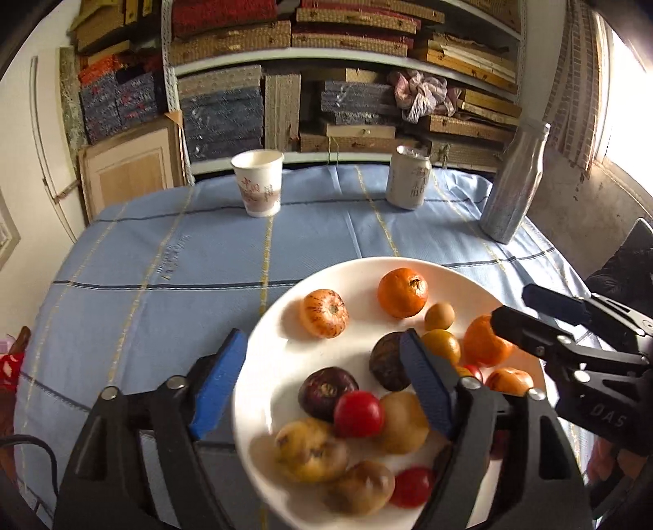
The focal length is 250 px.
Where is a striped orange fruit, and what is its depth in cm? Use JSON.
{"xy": [325, 313], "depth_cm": 18.9}
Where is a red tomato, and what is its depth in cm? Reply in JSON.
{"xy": [359, 414], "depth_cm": 12.3}
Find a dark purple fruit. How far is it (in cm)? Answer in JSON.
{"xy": [327, 391], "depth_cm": 15.4}
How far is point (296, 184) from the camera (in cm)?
41.8
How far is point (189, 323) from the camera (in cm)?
21.9
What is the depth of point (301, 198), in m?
0.390
